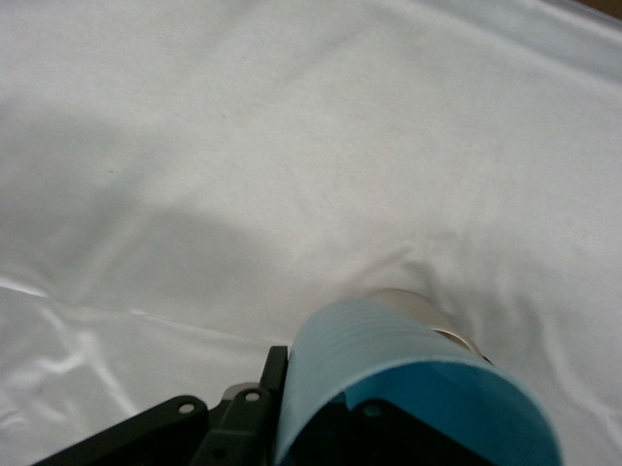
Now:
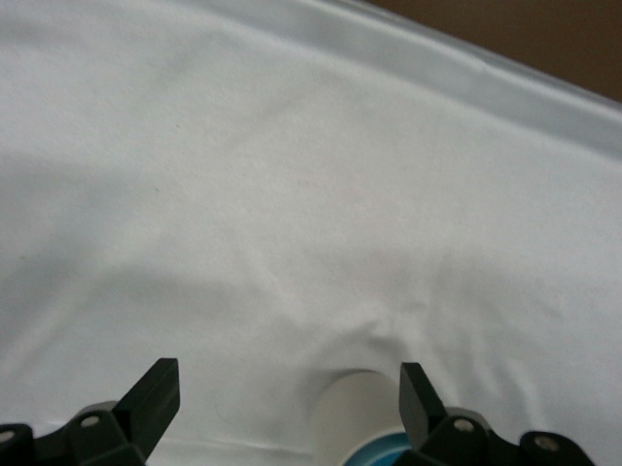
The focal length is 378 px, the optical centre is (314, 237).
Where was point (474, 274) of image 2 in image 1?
[507, 209]
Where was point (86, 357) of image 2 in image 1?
[160, 260]
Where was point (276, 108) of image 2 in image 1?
[332, 43]
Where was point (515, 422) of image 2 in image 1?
[531, 347]
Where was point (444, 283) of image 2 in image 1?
[477, 216]
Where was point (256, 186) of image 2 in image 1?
[310, 117]
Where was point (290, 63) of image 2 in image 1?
out of view
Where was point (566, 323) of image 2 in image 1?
[591, 262]
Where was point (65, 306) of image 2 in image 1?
[144, 215]
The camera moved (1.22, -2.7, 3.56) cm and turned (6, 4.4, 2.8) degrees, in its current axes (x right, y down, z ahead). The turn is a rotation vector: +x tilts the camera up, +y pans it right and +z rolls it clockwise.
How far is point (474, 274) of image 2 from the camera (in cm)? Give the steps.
Same point in image 1: (507, 209)
Lens distortion: small
Without the rotation = (507, 209) rotated by (-6, -4.4, -2.8) degrees = (471, 241)
Parallax in y = 241 - 274 = -33 px
Pixels from centre = 241 - 237 = 4 px
Depth = (focal length * move down - pixels from centre * move ahead) / parallax = (378 * (-2.7) - 4 * 3.56) / (-33) = (-1020.6 - 14.24) / (-33) = -1034.84 / (-33) = 31.4 cm
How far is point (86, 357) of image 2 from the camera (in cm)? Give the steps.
Same point in image 1: (160, 260)
Lens distortion: small
Without the rotation = (160, 260) rotated by (-6, -4.4, -2.8) degrees = (125, 310)
Parallax in y = 310 - 357 = -47 px
Pixels from centre = 310 - 237 = 73 px
Depth = (focal length * move down - pixels from centre * move ahead) / parallax = (378 * (-2.7) - 73 * 3.56) / (-47) = (-1020.6 - 259.88) / (-47) = -1280.48 / (-47) = 27.2 cm
